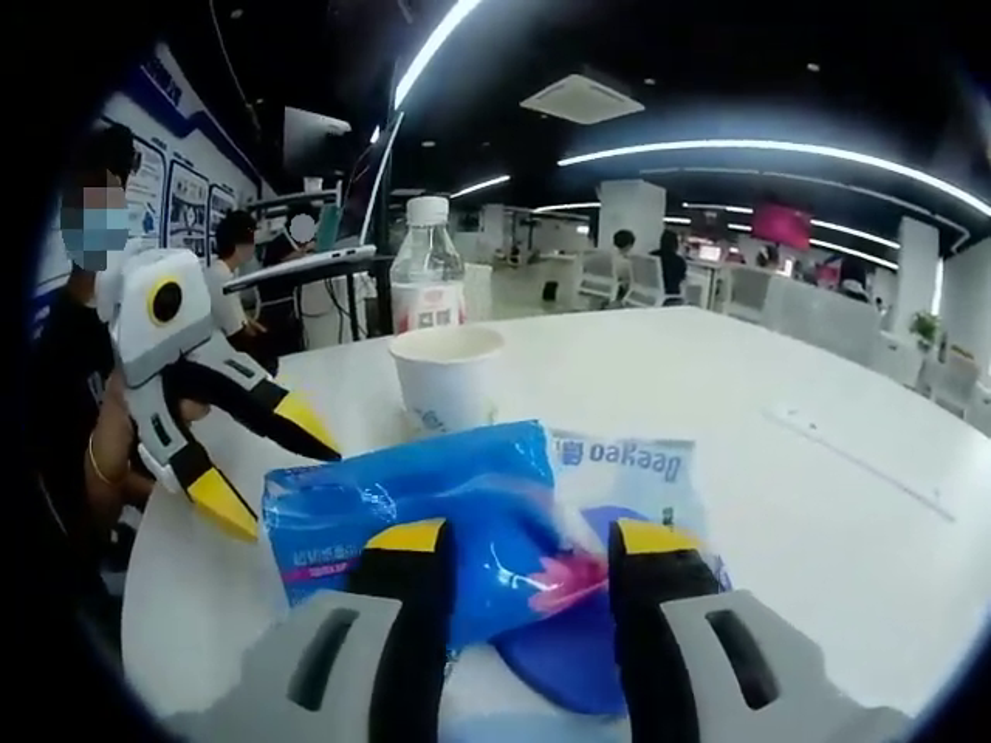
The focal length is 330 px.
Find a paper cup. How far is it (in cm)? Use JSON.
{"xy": [446, 376], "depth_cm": 17.0}
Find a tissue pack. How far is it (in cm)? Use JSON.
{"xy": [418, 503], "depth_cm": 10.7}
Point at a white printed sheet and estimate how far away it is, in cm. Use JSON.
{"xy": [626, 457], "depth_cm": 19.0}
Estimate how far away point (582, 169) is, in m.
4.253
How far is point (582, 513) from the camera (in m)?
0.159
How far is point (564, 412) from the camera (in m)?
0.294
